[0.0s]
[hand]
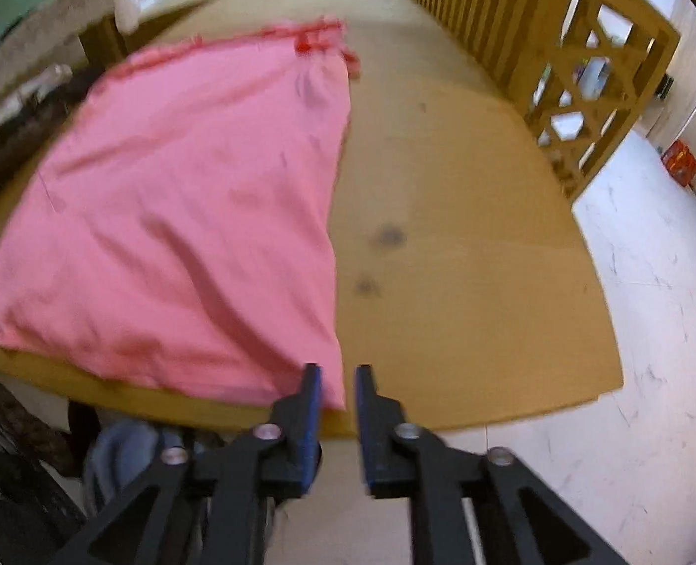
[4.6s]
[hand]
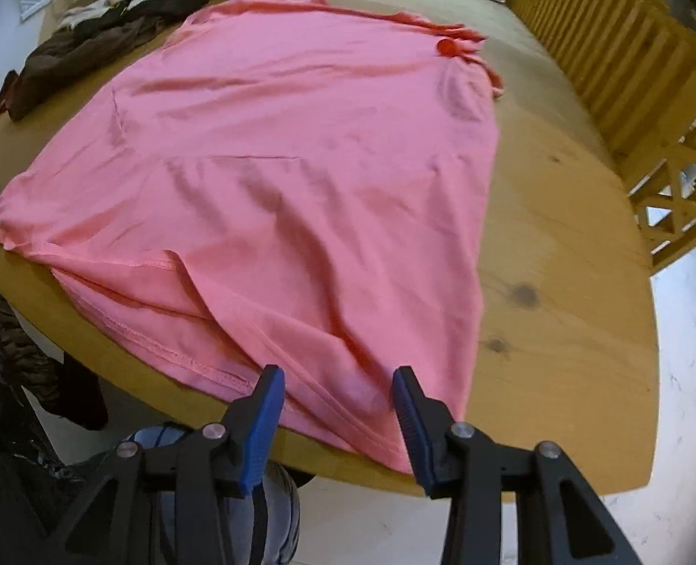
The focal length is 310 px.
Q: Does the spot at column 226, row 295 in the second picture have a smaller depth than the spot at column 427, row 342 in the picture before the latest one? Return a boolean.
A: True
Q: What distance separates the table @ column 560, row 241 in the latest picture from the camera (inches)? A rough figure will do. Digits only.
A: 8
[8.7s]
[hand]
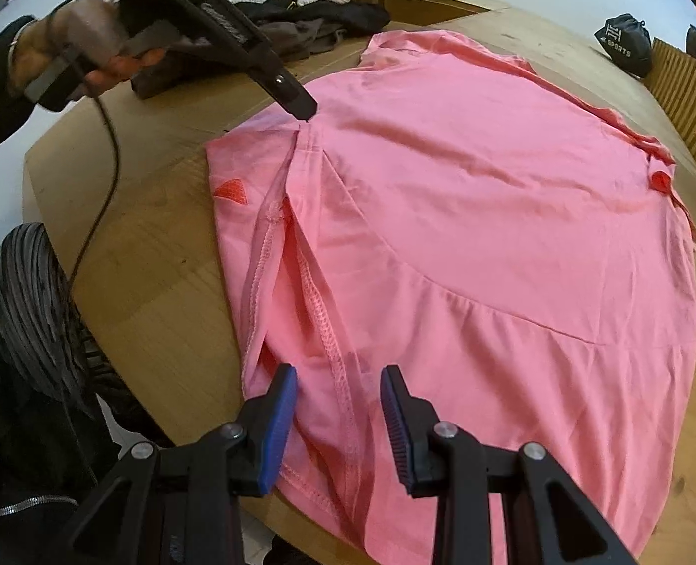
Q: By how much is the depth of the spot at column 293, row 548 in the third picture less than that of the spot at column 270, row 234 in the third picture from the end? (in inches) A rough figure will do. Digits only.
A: 4
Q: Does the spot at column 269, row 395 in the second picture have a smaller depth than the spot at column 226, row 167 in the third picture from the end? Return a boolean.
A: True
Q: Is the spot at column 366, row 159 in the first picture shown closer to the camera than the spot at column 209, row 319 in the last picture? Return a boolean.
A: False
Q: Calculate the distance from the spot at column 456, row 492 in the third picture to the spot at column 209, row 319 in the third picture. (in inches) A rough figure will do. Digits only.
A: 6
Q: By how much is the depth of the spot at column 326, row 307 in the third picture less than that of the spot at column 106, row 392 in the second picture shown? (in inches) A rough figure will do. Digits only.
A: 14
